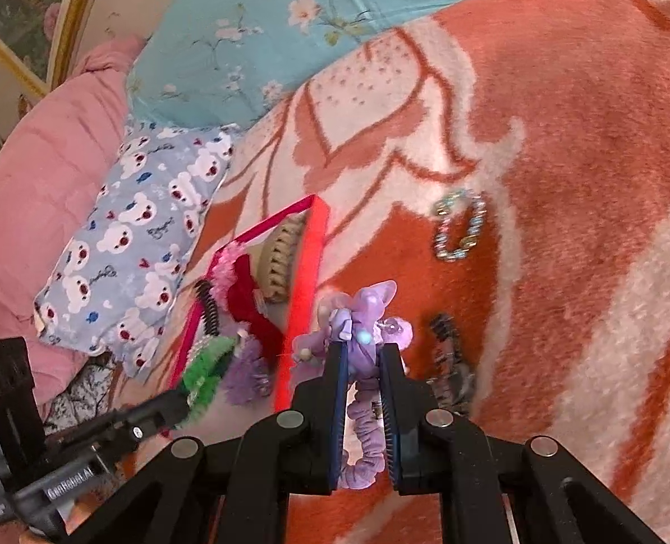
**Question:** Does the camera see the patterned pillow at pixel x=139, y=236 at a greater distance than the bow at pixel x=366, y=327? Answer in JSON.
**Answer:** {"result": true}

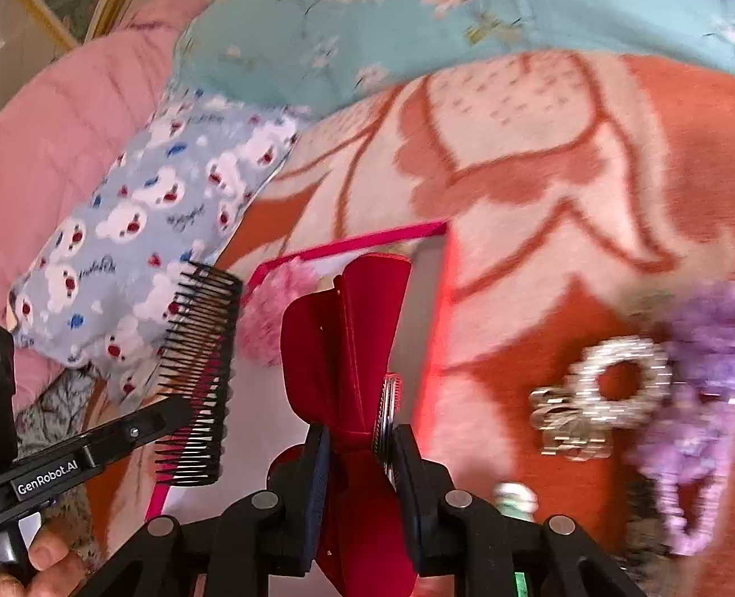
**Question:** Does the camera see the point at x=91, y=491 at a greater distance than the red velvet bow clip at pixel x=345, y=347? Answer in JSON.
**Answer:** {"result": true}

